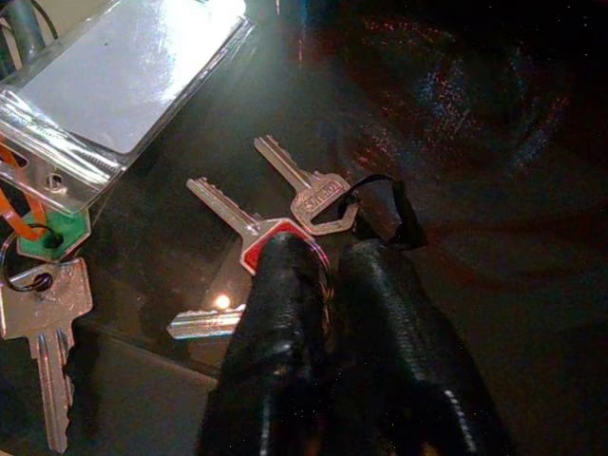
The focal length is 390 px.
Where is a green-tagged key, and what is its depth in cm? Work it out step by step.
Pixel: (46, 314)
Edge pixels: (46, 263), (46, 436)
Span in pixels = 436 - 263 = 173 px
Real span ≈ 4.8 cm
Depth = focal length * real span / span in pixels = 390 * 4.8 / 173 = 10.8 cm
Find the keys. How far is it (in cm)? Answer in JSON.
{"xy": [316, 197], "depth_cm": 12.3}
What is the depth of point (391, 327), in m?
0.07
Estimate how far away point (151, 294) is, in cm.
12.0
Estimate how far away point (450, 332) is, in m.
0.07
